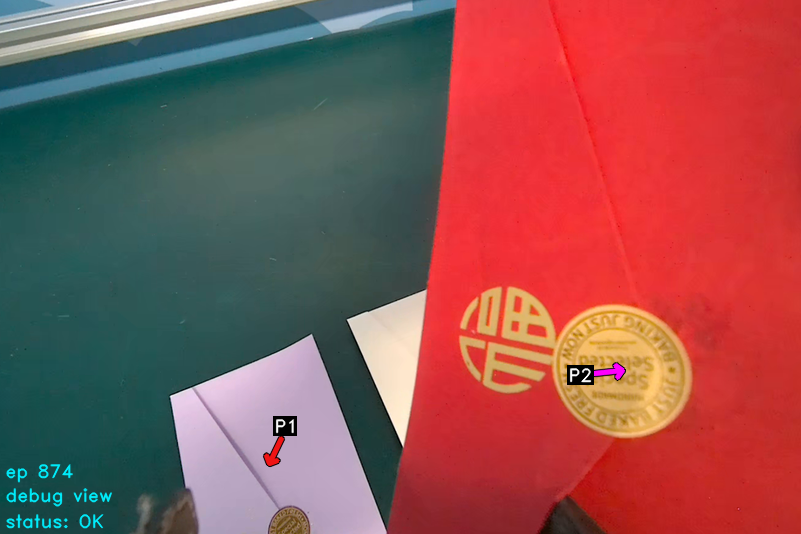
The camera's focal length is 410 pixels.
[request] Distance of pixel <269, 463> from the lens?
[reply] Approx. 0.268 meters
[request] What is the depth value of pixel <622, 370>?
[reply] Approx. 0.082 meters
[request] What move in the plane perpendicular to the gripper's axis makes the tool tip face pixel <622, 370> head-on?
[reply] Right 0.052 meters / up 0.033 meters
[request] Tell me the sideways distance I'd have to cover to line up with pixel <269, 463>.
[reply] Left 0.061 meters
